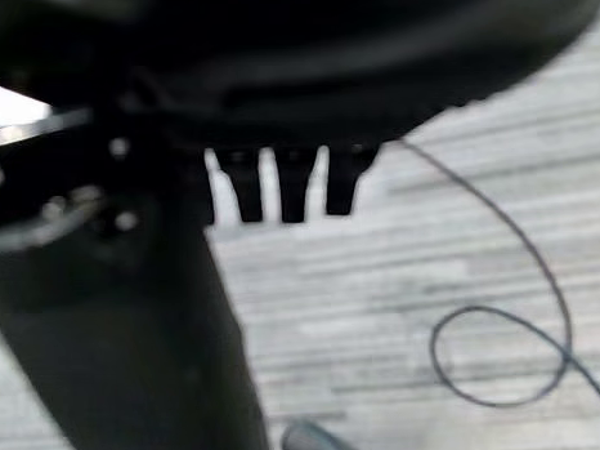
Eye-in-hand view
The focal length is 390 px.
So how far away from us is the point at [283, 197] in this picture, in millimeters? ~144 mm
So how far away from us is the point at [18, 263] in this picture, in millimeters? ~59 mm
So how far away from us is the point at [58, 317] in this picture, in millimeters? ~65 mm
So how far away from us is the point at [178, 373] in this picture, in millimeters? ~80 mm
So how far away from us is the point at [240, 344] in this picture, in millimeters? ~99 mm
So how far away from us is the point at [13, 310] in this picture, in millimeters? ~64 mm
